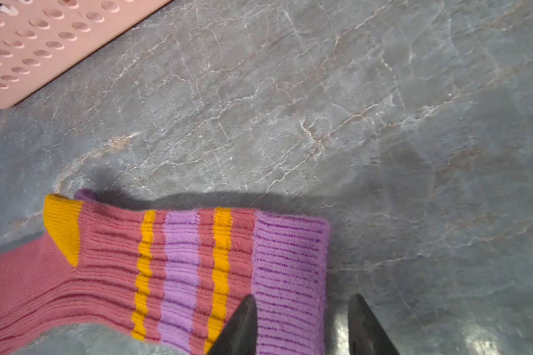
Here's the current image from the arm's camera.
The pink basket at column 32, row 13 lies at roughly 6 in from the camera.
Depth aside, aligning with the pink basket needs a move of 7 in left and 4 in up.
